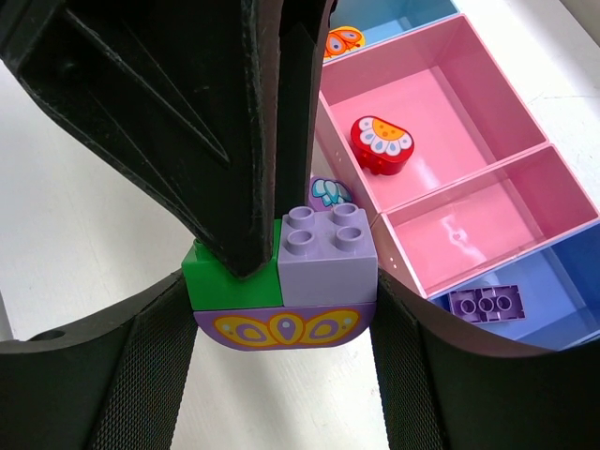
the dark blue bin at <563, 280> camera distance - 13.7 inches
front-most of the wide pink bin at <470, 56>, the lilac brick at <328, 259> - the lilac brick
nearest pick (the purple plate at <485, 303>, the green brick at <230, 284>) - the green brick
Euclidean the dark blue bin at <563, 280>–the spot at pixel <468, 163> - 5.7 inches
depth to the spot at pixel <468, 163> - 15.0 inches
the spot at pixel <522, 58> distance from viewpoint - 16.6 inches
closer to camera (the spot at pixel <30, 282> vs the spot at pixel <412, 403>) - the spot at pixel <412, 403>
